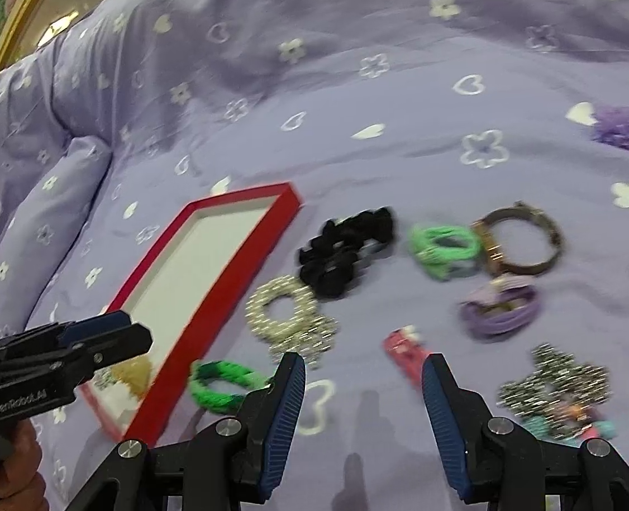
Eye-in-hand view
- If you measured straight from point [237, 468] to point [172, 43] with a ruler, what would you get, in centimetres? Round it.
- 69 centimetres.
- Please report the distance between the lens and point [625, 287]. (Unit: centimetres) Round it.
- 15 centimetres.
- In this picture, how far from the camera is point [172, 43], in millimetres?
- 523 millimetres.
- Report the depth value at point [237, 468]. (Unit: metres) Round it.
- 0.07 metres.
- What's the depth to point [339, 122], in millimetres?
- 419 millimetres.
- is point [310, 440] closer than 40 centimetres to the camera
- Yes.
